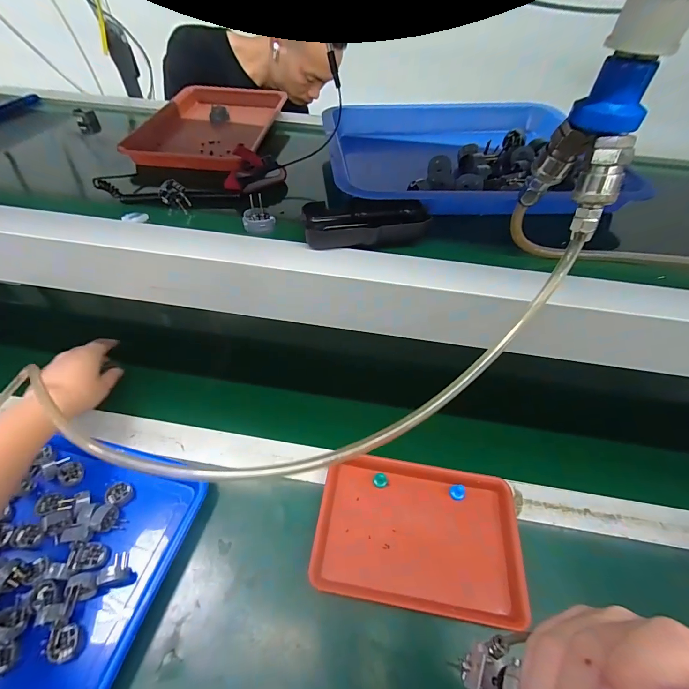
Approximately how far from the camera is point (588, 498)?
456 millimetres

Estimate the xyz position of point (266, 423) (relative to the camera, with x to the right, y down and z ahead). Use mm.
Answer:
(-134, 136, 592)

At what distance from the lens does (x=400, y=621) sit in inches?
14.97

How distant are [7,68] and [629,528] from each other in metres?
1.676

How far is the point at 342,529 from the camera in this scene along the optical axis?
423 millimetres

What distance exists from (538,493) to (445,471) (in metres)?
0.125

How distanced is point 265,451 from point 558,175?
0.443 metres

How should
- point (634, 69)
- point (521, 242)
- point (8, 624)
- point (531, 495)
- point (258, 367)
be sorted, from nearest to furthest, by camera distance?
1. point (634, 69)
2. point (521, 242)
3. point (8, 624)
4. point (531, 495)
5. point (258, 367)

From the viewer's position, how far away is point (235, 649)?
36.0cm

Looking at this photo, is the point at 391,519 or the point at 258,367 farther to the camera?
the point at 258,367

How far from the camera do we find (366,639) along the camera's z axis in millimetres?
377

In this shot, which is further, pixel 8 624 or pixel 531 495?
pixel 531 495

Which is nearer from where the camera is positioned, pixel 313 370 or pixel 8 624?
pixel 8 624

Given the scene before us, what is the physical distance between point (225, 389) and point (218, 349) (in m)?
0.288

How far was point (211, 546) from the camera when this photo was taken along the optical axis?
408 mm

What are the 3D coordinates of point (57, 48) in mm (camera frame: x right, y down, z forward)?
(-772, -795, 922)

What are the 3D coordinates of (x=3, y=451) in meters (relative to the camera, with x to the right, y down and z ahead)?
(-0.335, 0.105, 0.336)

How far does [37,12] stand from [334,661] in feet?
4.849

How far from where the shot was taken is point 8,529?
397mm

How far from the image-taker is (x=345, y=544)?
0.414m

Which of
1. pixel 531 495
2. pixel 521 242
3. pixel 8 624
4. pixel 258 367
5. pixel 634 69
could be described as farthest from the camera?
pixel 258 367

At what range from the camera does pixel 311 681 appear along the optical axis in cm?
35.8

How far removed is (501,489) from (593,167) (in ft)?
1.262
